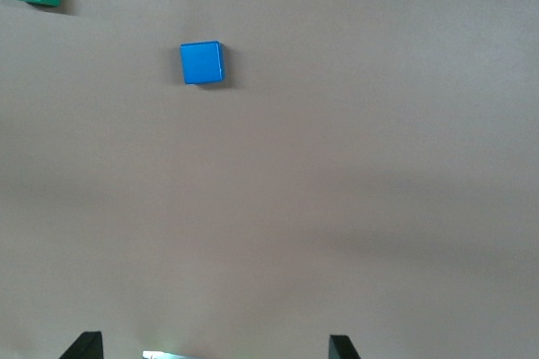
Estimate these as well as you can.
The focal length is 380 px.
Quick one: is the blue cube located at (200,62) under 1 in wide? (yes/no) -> No.
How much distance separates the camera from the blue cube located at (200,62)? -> Its depth is about 49.7 cm.
